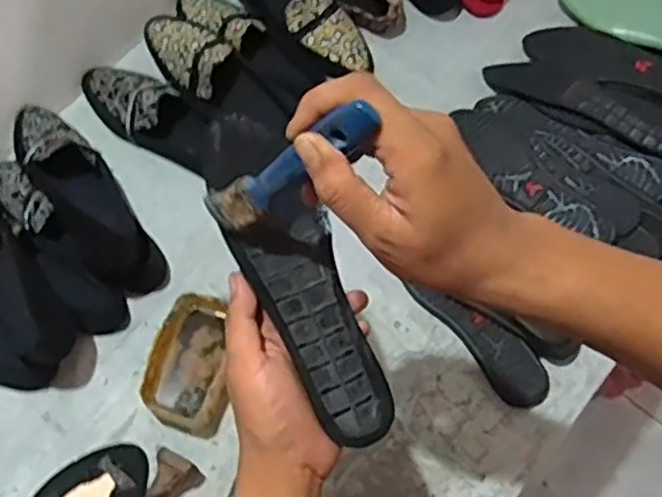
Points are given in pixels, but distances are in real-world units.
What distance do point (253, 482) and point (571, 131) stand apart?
2.016 feet

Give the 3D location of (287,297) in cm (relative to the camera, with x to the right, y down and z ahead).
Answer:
(-2.9, 3.3, 46.8)

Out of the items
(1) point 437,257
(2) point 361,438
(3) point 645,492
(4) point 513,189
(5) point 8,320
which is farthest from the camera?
(3) point 645,492

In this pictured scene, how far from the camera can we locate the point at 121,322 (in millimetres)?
772

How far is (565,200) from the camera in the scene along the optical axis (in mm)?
816

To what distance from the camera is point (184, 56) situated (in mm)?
848

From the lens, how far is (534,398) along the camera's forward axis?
2.475 ft

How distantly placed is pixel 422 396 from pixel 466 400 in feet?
0.153

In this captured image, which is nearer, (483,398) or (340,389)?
(340,389)

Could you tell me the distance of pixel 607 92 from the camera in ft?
2.898

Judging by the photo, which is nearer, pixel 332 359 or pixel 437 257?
pixel 437 257

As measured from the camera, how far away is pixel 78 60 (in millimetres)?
865

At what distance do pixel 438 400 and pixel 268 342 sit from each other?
0.354 meters

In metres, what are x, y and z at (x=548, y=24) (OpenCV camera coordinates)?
(0.284, -0.293, 0.957)

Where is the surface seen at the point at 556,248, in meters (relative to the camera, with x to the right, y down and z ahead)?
(0.118, 0.001, 0.380)

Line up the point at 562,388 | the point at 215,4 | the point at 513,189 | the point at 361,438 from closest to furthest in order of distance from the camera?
the point at 361,438 < the point at 562,388 < the point at 513,189 < the point at 215,4

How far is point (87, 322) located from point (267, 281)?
37.9cm

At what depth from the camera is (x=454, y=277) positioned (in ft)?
1.217

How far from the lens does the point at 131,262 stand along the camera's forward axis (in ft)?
2.403

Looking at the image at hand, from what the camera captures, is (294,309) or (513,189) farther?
(513,189)

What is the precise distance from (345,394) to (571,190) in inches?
18.31

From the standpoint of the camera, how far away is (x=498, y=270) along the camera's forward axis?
1.221ft

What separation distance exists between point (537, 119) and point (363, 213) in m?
0.578
